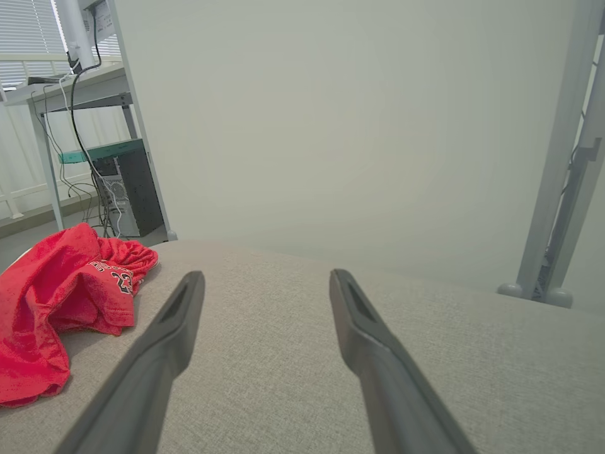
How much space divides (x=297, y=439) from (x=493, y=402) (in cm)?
14.1

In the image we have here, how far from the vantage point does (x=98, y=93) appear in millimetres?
923

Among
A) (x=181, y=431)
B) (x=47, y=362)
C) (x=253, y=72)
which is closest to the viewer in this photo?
(x=181, y=431)

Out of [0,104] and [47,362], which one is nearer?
[47,362]

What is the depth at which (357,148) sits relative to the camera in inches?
25.16

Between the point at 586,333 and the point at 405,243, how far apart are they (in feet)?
1.200

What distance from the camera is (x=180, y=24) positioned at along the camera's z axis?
694 millimetres

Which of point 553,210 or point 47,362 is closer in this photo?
point 47,362

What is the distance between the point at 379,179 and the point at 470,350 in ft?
1.343

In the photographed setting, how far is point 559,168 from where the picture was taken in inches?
20.57

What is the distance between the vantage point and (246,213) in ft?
2.727

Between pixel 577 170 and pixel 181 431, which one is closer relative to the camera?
pixel 181 431

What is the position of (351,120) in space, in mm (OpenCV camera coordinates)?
(93, -206, 625)

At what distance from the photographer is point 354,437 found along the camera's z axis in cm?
21.0

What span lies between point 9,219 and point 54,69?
0.960 metres

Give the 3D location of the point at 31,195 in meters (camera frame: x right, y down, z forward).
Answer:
(-1.678, -0.194, 1.718)

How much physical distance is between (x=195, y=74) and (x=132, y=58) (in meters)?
0.238

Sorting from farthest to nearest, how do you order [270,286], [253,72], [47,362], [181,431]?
[253,72]
[270,286]
[47,362]
[181,431]

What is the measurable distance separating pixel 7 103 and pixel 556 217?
1.709 m

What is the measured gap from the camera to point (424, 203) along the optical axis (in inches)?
24.54

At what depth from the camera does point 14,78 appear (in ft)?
4.599

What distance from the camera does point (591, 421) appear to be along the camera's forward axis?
0.219m

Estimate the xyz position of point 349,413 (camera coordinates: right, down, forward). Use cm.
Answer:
(3.3, 13.3, 22.7)
